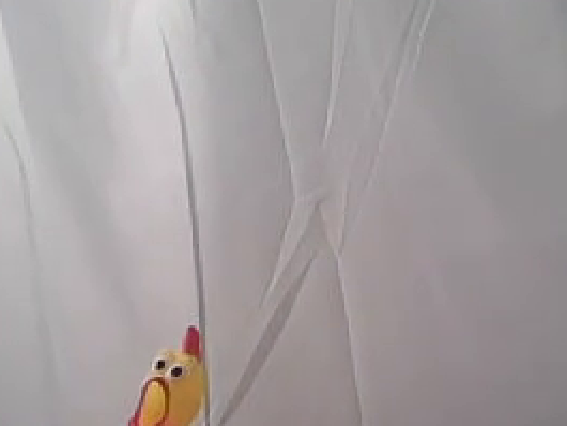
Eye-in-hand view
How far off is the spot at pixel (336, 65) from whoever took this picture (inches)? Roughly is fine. 33 in
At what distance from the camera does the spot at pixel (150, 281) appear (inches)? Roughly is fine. 37 in
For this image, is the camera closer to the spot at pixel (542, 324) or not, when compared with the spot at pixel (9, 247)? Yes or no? Yes
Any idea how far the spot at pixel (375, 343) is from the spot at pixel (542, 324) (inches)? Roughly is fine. 6 in
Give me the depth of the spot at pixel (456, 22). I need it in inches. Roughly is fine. 32 in
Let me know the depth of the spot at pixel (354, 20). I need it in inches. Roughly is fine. 33 in
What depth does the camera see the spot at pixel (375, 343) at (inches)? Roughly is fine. 34 in
